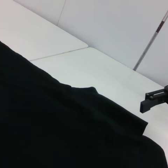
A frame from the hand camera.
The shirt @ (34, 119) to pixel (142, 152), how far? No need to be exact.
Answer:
21 cm
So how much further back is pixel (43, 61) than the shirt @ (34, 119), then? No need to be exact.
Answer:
21 cm
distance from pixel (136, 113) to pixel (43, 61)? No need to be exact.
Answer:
27 cm
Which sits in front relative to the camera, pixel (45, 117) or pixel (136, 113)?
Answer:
pixel (45, 117)
